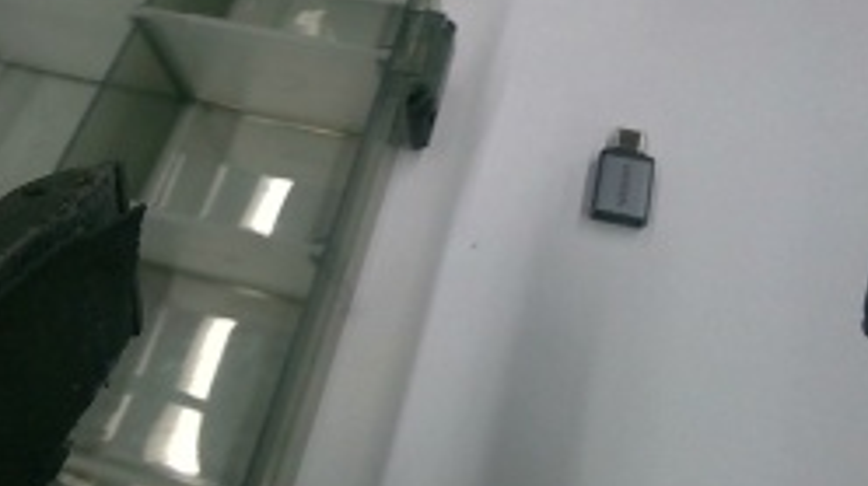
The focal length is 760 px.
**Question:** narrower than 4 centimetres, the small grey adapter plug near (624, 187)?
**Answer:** yes

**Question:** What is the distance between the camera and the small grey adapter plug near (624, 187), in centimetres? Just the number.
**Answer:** 19.1

